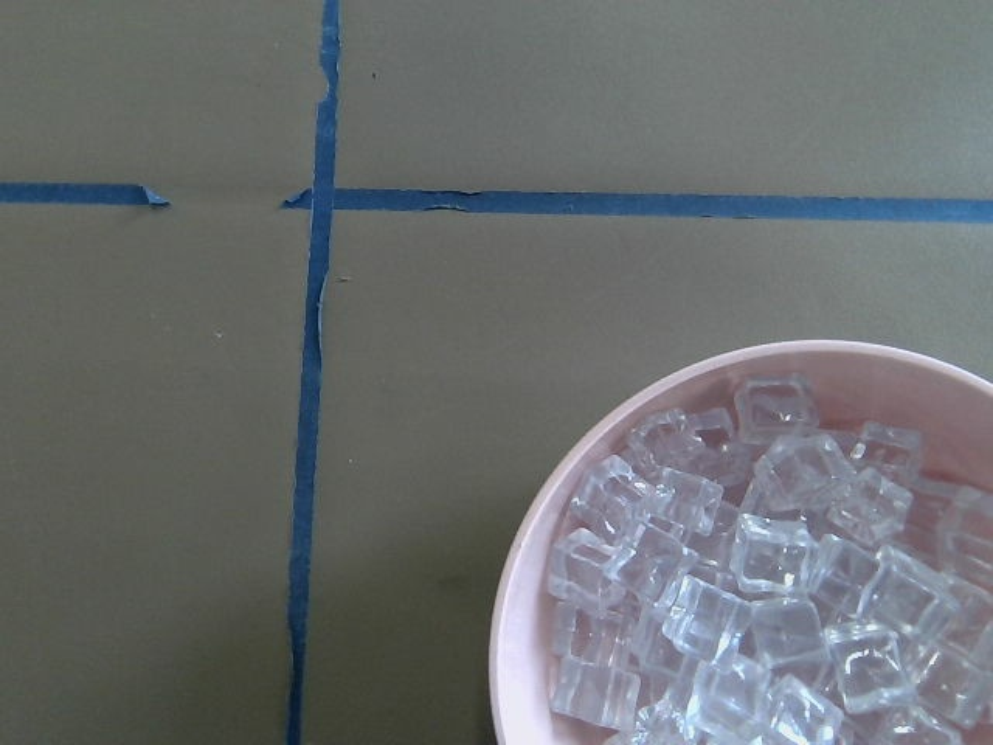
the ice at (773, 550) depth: 25.7 cm
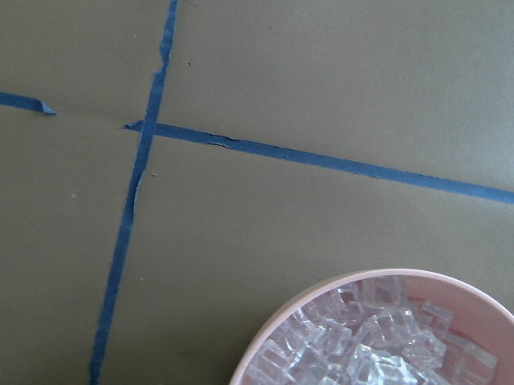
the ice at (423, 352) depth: 25.1 cm
